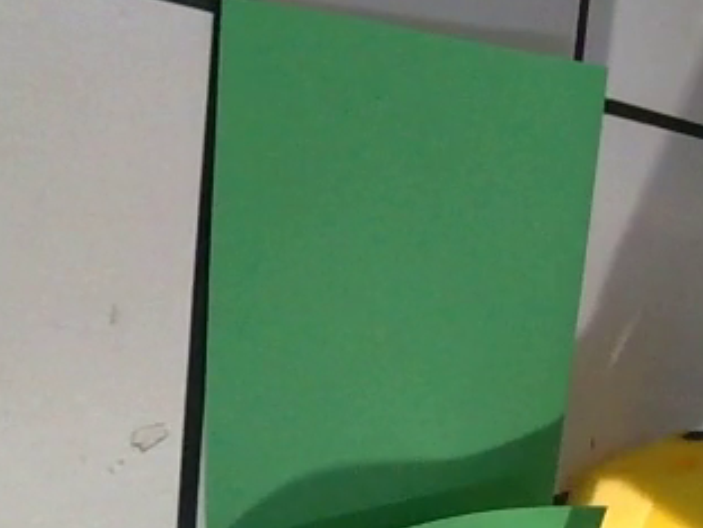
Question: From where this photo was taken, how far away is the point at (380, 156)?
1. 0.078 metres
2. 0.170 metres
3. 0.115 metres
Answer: 2.

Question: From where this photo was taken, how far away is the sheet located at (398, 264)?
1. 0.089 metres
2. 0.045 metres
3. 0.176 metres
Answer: 3.

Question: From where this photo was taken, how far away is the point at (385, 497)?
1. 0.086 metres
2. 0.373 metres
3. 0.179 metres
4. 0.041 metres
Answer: 3.

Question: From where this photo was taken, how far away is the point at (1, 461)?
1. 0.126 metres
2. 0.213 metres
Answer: 1.

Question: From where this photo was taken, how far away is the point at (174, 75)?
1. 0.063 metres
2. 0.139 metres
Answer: 2.

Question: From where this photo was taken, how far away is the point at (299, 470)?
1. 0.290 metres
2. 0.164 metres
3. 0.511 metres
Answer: 2.

